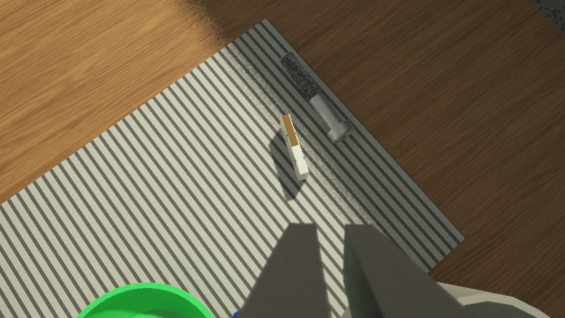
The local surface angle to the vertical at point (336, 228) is 90 degrees.
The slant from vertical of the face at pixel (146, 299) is 39 degrees.
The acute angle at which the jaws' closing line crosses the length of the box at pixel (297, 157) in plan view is 71 degrees.
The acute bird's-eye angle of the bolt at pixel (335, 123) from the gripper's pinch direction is 55 degrees.
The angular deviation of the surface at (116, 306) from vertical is 32 degrees.
